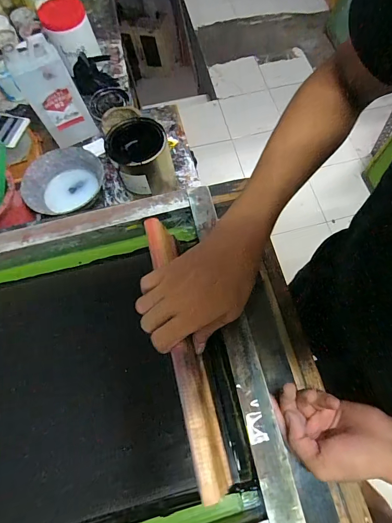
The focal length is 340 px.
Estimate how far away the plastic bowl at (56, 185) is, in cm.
67.6
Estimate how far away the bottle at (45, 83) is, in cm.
68.9
